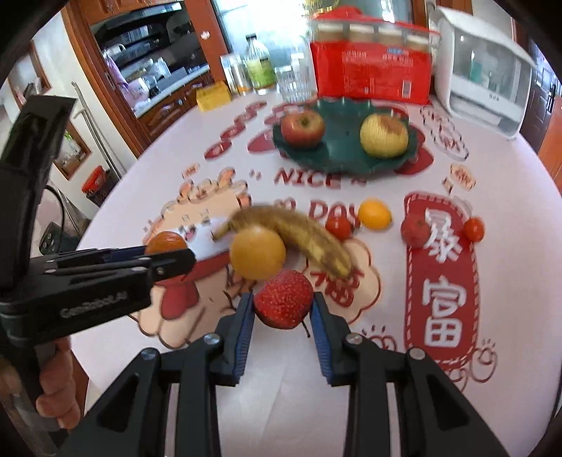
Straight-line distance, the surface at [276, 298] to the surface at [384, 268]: 14 cm.
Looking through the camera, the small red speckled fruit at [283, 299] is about 11 cm away.
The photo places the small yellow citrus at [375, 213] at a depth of 20 cm.
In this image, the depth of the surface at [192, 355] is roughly 7 cm.
